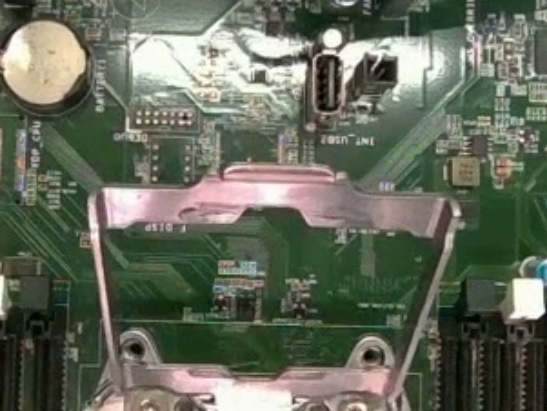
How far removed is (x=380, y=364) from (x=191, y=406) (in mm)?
45

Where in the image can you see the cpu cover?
[262,199]

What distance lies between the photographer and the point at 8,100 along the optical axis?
0.555ft

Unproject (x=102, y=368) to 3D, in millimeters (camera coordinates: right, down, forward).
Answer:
(-40, 38, 162)

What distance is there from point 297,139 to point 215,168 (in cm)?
2.1

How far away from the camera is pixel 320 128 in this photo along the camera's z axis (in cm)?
17.5

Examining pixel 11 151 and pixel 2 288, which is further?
pixel 11 151

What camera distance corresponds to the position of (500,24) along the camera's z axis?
182mm

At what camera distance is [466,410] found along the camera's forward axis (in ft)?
0.548

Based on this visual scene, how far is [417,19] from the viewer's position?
0.593ft

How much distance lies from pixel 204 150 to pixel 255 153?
12mm

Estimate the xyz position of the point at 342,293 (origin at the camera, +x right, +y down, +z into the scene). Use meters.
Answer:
(0.016, 0.021, 0.171)

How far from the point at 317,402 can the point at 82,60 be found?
95mm

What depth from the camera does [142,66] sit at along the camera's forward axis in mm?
173

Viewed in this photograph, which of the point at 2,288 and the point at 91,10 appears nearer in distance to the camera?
the point at 2,288

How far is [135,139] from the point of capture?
0.561 ft

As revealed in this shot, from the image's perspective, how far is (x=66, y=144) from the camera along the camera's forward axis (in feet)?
0.555
